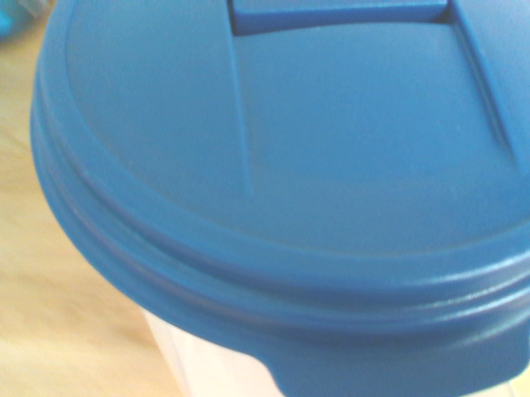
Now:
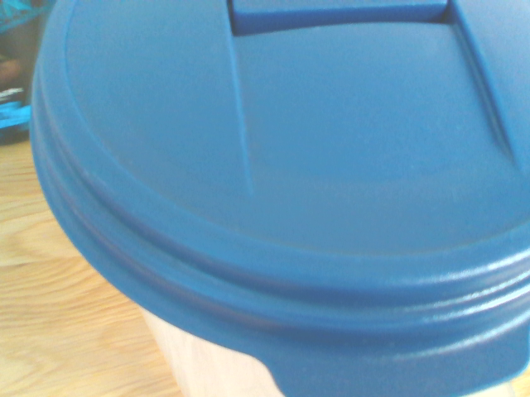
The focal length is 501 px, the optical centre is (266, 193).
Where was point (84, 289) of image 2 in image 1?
[1, 176]
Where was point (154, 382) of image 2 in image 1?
[31, 255]
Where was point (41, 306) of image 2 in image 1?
out of view
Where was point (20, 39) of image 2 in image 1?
out of view
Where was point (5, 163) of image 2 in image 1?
out of view
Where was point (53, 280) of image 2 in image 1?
out of view
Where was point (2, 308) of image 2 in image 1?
out of view
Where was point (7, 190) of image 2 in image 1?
out of view
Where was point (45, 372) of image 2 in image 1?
out of view
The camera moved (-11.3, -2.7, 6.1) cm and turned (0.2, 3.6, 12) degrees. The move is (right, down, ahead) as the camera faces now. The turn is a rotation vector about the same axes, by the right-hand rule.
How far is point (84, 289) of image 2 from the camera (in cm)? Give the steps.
Match in image 1: (1, 176)
Lens distortion: small
Without the rotation = (1, 176) rotated by (-0.2, -3.6, -12) degrees = (-38, 238)
Parallax in x = -38 - 84 = -122 px
Pixels from centre = -38 - 266 = -304 px
Depth = (focal length · move right - pixels from centre · move ahead) / parallax = (501 · (-11.3) - (-304) · 6.1) / (-122) = (-5661.3 - (-1854.4)) / (-122) = -3806.9 / (-122) = 31.2 cm
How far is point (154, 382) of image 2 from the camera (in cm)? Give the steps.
Match in image 1: (31, 255)
Lens distortion: small
Without the rotation = (31, 255) rotated by (-0.2, -3.6, -12) degrees = (11, 311)
Parallax in x = 11 - 154 = -143 px
Pixels from centre = 11 - 266 = -255 px
Depth = (focal length · move right - pixels from centre · move ahead) / parallax = (501 · (-11.3) - (-255) · 6.1) / (-143) = (-5661.3 - (-1555.5)) / (-143) = -4105.8 / (-143) = 28.7 cm
